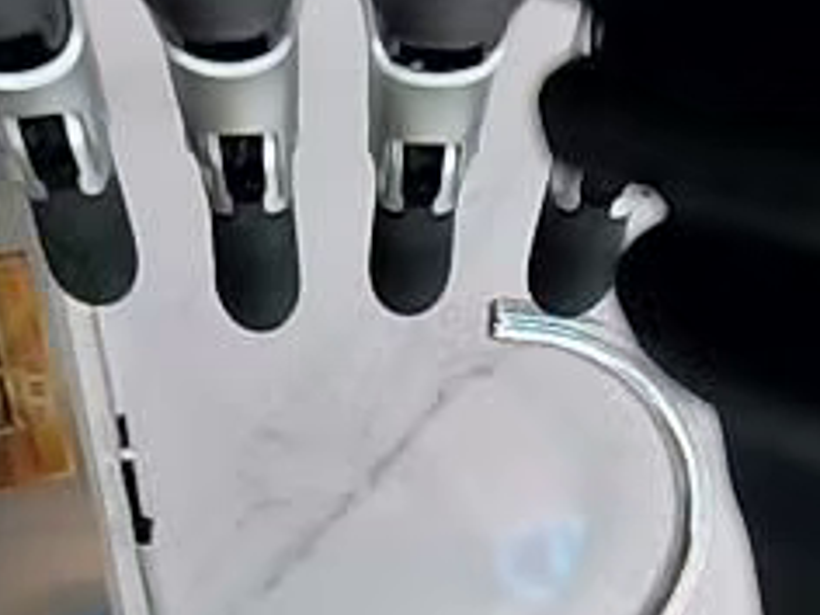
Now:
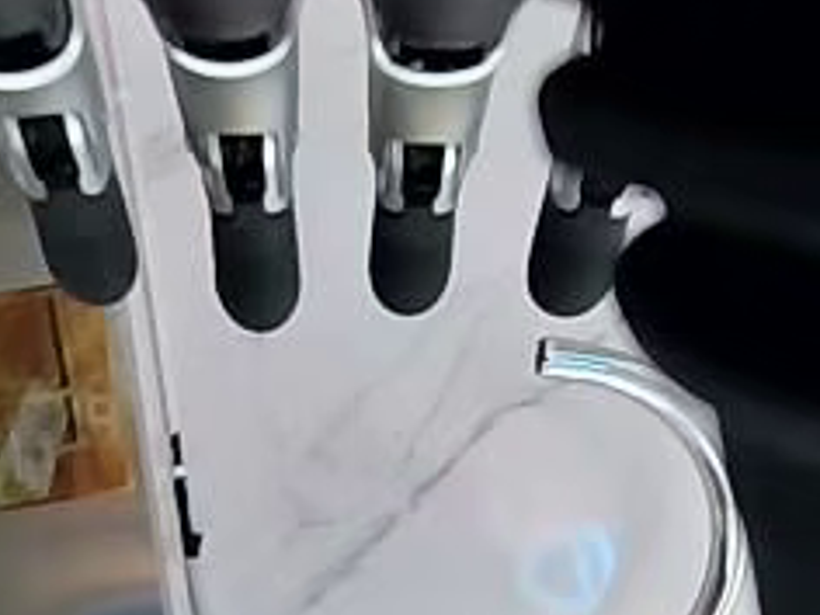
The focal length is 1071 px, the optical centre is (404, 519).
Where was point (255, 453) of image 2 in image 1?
[206, 433]
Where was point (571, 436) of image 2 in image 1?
[534, 408]
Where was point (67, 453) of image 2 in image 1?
[3, 437]
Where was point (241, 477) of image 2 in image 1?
[192, 459]
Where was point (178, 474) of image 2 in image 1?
[126, 457]
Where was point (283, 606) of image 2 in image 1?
[242, 591]
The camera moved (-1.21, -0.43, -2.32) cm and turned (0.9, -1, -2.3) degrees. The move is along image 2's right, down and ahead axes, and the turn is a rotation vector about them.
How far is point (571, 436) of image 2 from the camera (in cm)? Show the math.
Same point in image 1: (534, 408)
Lens distortion: small
With the camera's turn undone = (534, 408) rotated by (-0.9, 1, 2.3) degrees = (557, 430)
Shift in x = 557 - 571 = -14 px
Pixels from centre = 557 - 404 = 153 px
Depth = (focal length × move right - pixels from centre × move ahead) / shift = (1071 × (-1.21) - 153 × (-2.32)) / (-14) = (-1295.91 - (-354.96)) / (-14) = -940.95 / (-14) = 67.2 cm
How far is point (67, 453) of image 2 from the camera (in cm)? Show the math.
Same point in image 1: (3, 437)
Lens distortion: small
With the camera's turn undone = (3, 437) rotated by (-0.9, 1, 2.3) degrees = (28, 439)
Shift in x = 28 - 67 = -39 px
Pixels from centre = 28 - 404 = -376 px
Depth = (focal length × move right - pixels from centre × move ahead) / shift = (1071 × (-1.21) - (-376) × (-2.32)) / (-39) = (-1295.91 - 872.32) / (-39) = -2168.23 / (-39) = 55.6 cm
